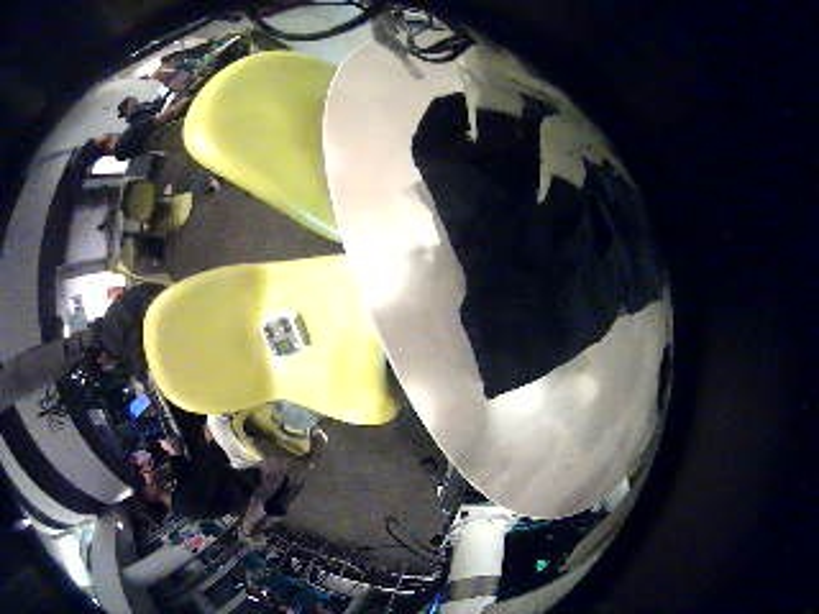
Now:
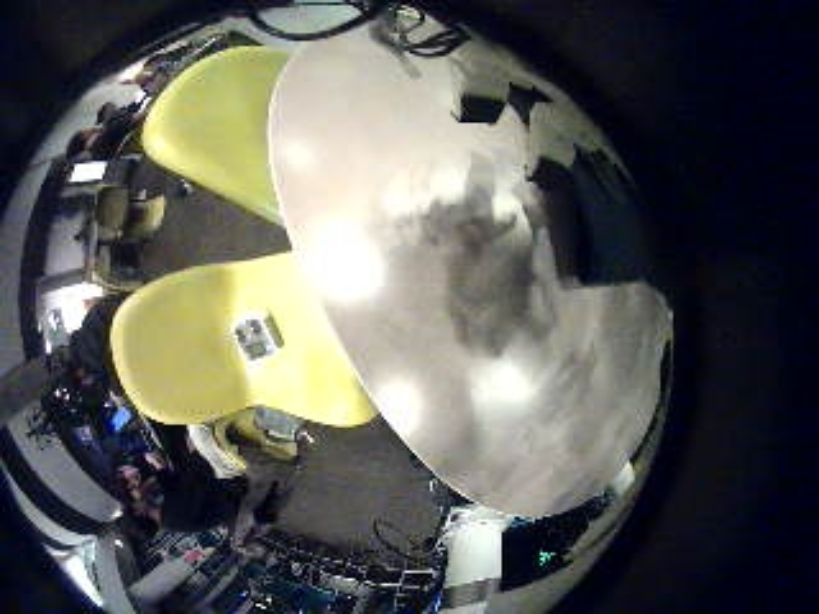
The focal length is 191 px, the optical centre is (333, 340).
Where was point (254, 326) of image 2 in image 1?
[284, 324]
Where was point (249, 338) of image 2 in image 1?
[277, 336]
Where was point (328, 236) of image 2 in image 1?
[380, 257]
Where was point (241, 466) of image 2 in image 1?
[256, 458]
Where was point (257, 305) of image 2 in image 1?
[287, 305]
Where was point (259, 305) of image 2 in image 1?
[289, 305]
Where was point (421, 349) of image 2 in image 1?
[450, 355]
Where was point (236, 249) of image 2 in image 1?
[263, 248]
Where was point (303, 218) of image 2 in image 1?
[358, 239]
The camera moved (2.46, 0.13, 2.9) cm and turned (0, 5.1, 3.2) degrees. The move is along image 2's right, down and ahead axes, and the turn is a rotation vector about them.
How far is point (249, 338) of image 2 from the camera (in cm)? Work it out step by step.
Match in image 1: (277, 336)
Lens distortion: small
Without the rotation = (277, 336) rotated by (0, -5.1, -3.2) degrees = (258, 340)
Parallax in x = 258 − 249 = 9 px, too small to triangulate
Depth ≈ 57.6 cm
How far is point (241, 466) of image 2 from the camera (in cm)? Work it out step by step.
Match in image 1: (256, 458)
Lens distortion: too large to triangulate
Depth ≈ 90.4 cm
